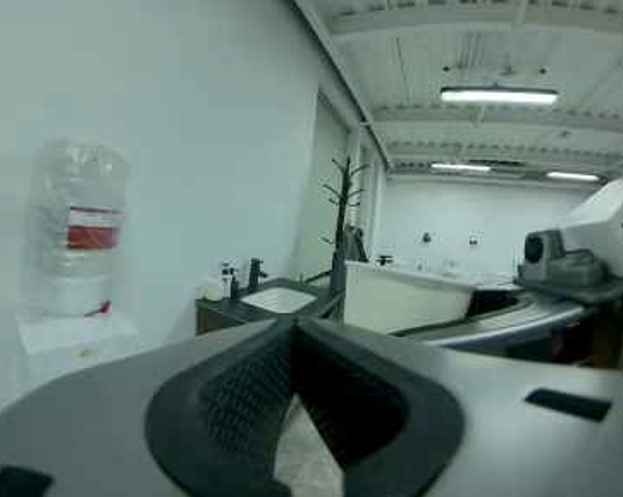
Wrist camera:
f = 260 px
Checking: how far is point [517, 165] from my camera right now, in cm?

417.3 centimetres

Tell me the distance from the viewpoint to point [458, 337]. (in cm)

9.5 centimetres

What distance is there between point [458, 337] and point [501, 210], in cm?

590.8 centimetres

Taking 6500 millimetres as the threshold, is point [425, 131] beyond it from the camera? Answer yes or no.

no

